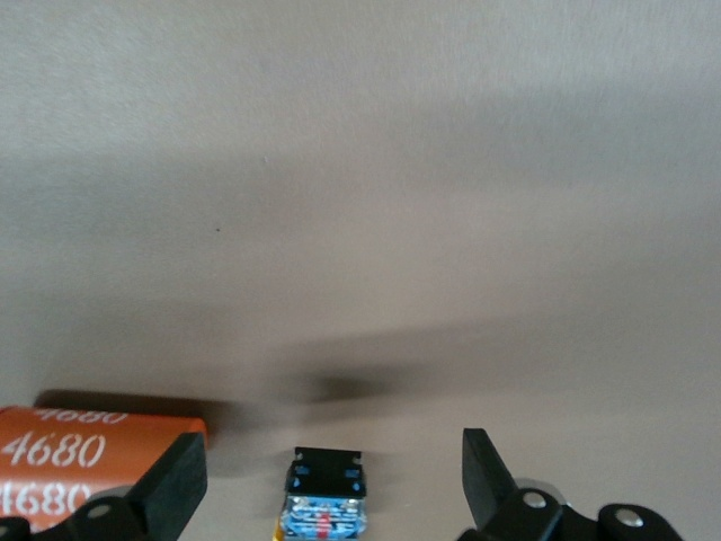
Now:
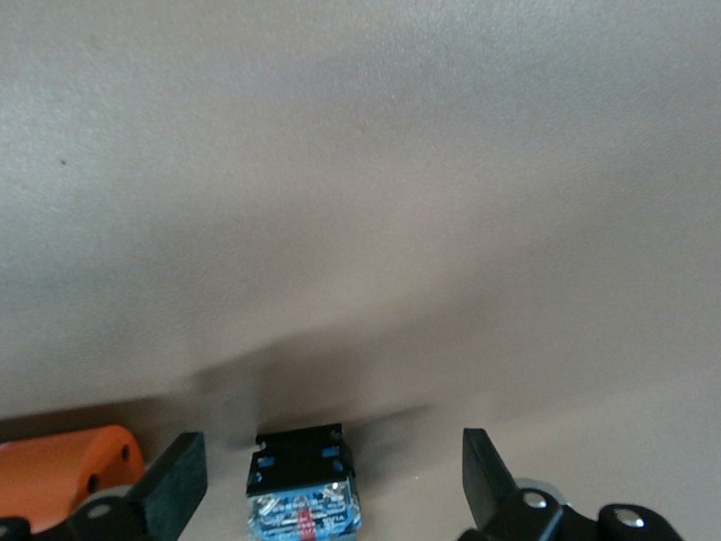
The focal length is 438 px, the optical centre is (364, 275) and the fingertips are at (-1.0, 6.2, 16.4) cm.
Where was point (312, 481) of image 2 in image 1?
[335, 494]
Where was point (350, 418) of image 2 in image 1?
[369, 449]
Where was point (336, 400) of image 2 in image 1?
[362, 434]
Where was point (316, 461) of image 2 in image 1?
[339, 478]
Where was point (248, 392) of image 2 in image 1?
[299, 413]
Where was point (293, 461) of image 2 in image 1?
[322, 475]
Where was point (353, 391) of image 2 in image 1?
[374, 427]
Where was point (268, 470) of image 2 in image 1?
[303, 477]
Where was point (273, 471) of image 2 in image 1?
[307, 479]
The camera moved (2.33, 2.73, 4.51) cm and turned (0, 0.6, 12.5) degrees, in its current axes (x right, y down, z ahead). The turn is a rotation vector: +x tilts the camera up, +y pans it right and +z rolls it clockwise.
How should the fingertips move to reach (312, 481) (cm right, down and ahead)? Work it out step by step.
Match in image 1: (335, 494)
Lens distortion: small
Without the rotation = (335, 494) rotated by (0, -0.6, -12.5) degrees = (379, 496)
Parallax in x = 379 − 312 = 67 px
Pixels from centre = 379 − 364 = 15 px
Depth = (focal length × move right − pixels from centre × move ahead) ÷ parallax = (438 × 2.33 − 15 × 4.51) ÷ 67 = (1020.54 − 67.65) ÷ 67 = 952.89 ÷ 67 = 14.2 cm
Right of the camera = (x − centre x) × depth ÷ focal length = (312 − 364) × 14.2 ÷ 438 = -1.7 cm
Down from the camera = (y − centre y) × depth ÷ focal length = (481 − 275) × 14.2 ÷ 438 = 6.7 cm
Offset = (right, down, depth) − fingertips = (-1.7, 6.7, 14.2) − (-1.0, 6.2, 16.4) = (-0.7, 0.5, -2.2) cm
Is that point where the fingertips would close? yes
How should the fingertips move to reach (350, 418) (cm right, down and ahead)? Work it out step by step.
Match in image 1: (369, 449)
Lens distortion: small
Without the rotation = (369, 449) rotated by (0, -0.6, -12.5) degrees = (402, 444)
Parallax in x = 402 − 350 = 52 px
Pixels from centre = 402 − 364 = 38 px
Depth = (focal length × move right − pixels from centre × move ahead) ÷ parallax = (438 × 2.33 − 38 × 4.51) ÷ 52 = (1020.54 − 171.38) ÷ 52 = 849.16 ÷ 52 = 16.3 cm
Right of the camera = (x − centre x) × depth ÷ focal length = (350 − 364) × 16.3 ÷ 438 = -0.5 cm
Down from the camera = (y − centre y) × depth ÷ focal length = (418 − 275) × 16.3 ÷ 438 = 5.3 cm
Offset = (right, down, depth) − fingertips = (-0.5, 5.3, 16.3) − (-1.0, 6.2, 16.4) = (0.5, -0.9, -0.1) cm
Is that point where the fingertips would close? yes
